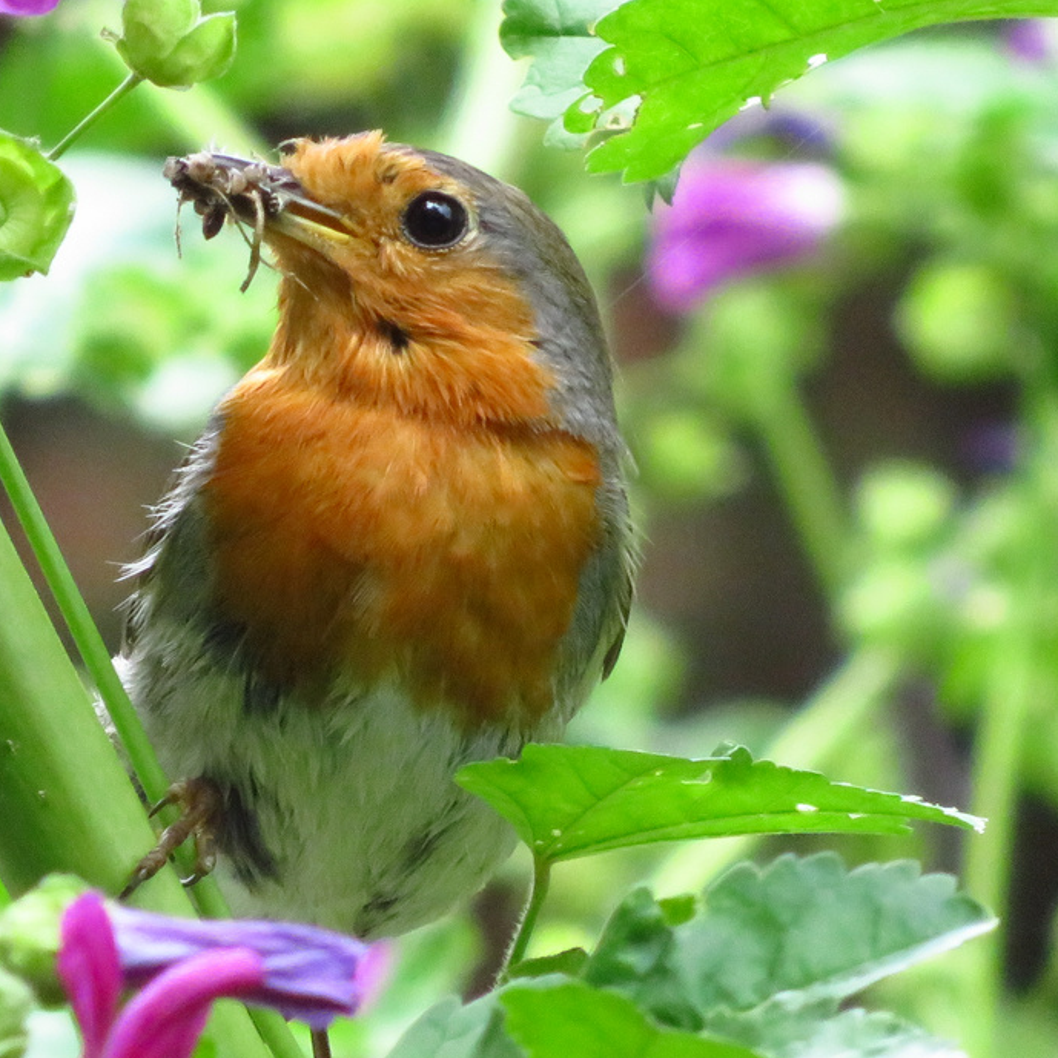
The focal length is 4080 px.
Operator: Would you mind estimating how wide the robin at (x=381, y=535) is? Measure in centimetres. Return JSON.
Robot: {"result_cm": 5.7}
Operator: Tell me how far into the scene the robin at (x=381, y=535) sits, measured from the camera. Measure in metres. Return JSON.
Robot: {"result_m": 0.484}
